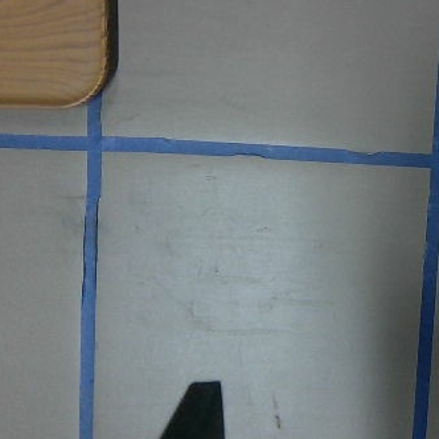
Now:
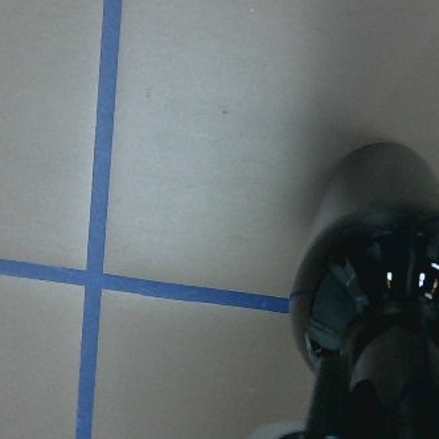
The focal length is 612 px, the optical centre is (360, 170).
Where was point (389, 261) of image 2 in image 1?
out of view
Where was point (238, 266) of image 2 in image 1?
out of view
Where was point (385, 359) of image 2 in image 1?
moved
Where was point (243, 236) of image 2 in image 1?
out of view
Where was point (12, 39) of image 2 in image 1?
[351, 302]
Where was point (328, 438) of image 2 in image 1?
on the gripper
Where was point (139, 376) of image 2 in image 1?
out of view
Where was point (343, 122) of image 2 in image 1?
out of view
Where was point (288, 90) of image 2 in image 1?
out of view
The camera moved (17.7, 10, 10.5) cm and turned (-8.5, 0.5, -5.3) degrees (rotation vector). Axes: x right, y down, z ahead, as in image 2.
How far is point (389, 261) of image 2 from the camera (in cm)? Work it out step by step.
In image 1: out of view, so can't triangulate
Depth by eye ≈ 19.6 cm
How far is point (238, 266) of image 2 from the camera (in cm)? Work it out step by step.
In image 1: out of view, so can't triangulate
Depth by eye ≈ 36.7 cm
